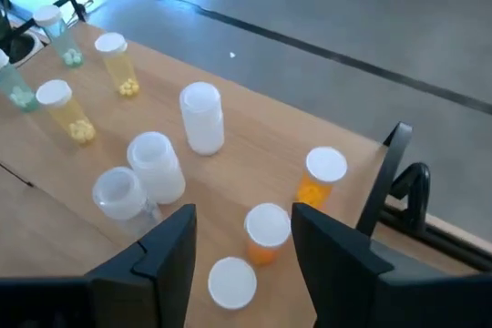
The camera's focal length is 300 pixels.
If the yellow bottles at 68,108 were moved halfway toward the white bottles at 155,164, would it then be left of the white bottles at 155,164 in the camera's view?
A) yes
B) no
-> A)
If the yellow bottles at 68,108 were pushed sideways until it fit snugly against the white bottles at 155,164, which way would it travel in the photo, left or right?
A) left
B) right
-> B)
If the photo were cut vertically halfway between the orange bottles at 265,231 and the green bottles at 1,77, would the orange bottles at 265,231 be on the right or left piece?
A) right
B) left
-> A)
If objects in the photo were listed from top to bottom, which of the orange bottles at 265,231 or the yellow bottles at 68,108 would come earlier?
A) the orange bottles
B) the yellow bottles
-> B)
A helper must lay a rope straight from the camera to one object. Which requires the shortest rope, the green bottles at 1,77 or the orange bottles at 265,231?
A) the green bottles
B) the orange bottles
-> B)
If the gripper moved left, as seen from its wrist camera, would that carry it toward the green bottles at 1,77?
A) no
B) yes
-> B)
